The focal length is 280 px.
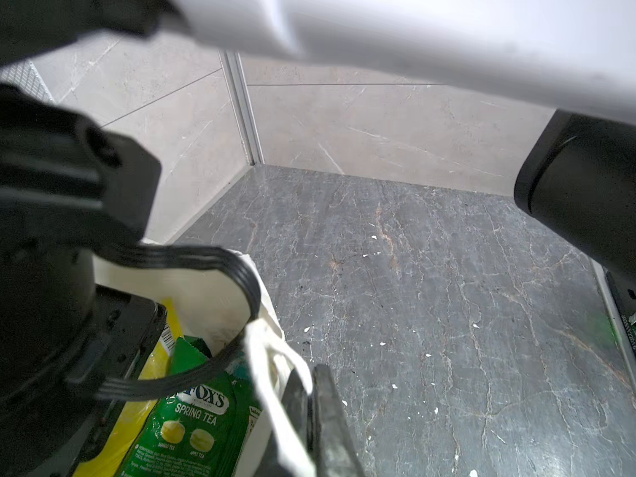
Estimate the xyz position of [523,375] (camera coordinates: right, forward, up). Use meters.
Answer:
(0.239, 0.343, -0.148)

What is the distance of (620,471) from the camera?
0.916 ft

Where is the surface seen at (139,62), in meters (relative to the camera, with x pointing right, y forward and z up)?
(-0.318, 0.483, 0.293)

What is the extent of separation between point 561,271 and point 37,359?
0.57m

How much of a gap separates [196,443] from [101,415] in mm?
105

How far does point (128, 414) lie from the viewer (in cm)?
19.4

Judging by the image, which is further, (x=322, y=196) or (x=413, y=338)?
(x=322, y=196)

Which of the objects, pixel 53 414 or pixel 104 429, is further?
pixel 104 429

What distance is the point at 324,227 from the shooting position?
0.56 meters

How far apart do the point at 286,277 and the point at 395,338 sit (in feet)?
0.64

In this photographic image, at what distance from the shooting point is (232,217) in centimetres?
61.7

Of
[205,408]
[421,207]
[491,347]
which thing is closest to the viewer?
[205,408]

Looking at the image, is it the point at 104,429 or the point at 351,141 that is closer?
the point at 104,429

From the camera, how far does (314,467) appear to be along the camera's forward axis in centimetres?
6.5

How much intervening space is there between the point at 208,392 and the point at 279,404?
0.17 m

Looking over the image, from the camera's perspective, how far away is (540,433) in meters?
0.30

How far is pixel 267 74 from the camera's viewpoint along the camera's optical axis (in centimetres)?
66.6

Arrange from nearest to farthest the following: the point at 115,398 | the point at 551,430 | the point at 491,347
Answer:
the point at 115,398
the point at 551,430
the point at 491,347

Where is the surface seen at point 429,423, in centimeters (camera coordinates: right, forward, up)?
(12.1, 31.9, -18.7)

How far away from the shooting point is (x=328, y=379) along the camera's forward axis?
0.09m

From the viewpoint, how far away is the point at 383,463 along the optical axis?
29.9 centimetres

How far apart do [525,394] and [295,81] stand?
2.191ft

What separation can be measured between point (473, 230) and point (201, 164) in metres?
0.59
